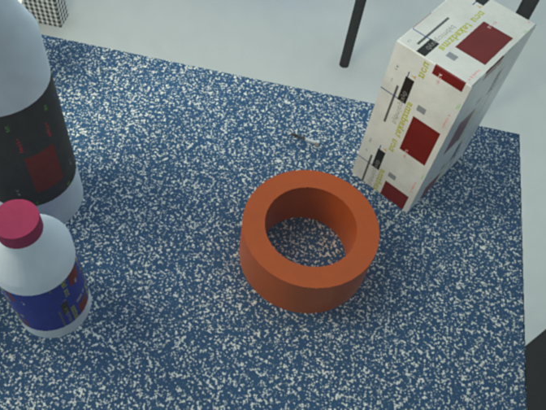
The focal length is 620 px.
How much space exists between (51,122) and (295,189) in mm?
204

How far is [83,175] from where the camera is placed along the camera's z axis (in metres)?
0.57

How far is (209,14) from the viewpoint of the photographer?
188.5cm

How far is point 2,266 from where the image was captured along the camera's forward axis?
404 millimetres

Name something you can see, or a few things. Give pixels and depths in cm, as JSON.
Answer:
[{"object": "bottle", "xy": [37, 269], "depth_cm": 40.7}, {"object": "box", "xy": [437, 95], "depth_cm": 47.3}]

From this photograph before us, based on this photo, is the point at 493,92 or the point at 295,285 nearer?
the point at 295,285

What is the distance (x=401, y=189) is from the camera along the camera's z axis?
0.57 m

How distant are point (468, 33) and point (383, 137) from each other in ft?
0.36

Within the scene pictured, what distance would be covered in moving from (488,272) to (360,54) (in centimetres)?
138.7

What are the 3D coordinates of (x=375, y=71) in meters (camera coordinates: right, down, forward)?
(0.296, -0.384, 1.814)

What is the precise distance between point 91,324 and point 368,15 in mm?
1666

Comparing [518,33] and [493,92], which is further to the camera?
[493,92]

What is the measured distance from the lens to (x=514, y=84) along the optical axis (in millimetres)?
1840

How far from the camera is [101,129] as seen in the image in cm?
60.4

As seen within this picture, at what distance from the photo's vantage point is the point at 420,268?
1.816 feet

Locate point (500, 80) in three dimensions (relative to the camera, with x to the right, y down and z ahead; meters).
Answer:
(0.188, -0.102, 0.524)

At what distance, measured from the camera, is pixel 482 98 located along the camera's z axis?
0.51 metres
